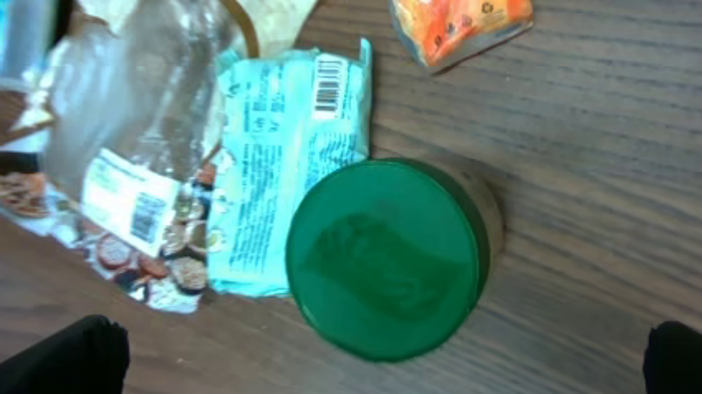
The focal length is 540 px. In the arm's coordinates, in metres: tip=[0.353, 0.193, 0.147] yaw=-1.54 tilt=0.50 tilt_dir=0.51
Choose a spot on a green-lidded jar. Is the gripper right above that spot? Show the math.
Green-lidded jar: pixel (386, 257)
Where the gripper would land: (456, 265)
Offset right in the picture ≈ -0.023 m
Offset up in the picture ≈ 0.001 m
Picture right, in the arm's axes = (cos(yaw), sin(yaw)) = (cos(-1.54), sin(-1.54)) = (0.031, -1.000)
Picture up, in the arm's axes = (-sin(yaw), cos(yaw)) = (1.000, 0.031)
Move = offset right × picture right + offset up × picture up = -0.023 × (0.031, -1.000) + 0.001 × (1.000, 0.031) = (0.000, 0.023) m
Goal = tip + move = (0.353, 0.193) + (0.000, 0.023) = (0.353, 0.216) m
Distance to move = √(0.000² + 0.023²) = 0.023 m
Lined up (within 0.02 m)? 0.023 ≥ 0.02, so no
